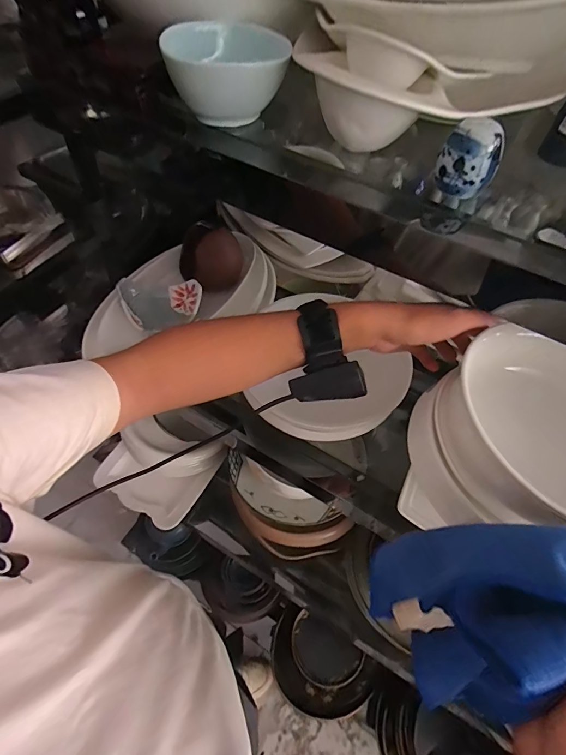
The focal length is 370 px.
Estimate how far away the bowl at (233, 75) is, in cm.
37.1
